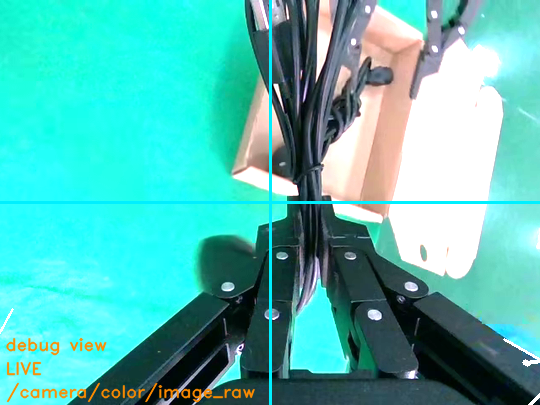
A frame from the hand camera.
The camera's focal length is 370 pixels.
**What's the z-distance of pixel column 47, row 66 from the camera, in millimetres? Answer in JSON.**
{"result_mm": 347}

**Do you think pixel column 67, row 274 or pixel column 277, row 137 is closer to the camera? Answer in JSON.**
{"result": "pixel column 67, row 274"}

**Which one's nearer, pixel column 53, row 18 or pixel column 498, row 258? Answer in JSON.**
{"result": "pixel column 53, row 18"}

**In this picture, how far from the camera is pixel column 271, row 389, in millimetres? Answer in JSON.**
{"result_mm": 65}

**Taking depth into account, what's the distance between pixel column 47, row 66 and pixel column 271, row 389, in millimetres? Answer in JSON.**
{"result_mm": 382}

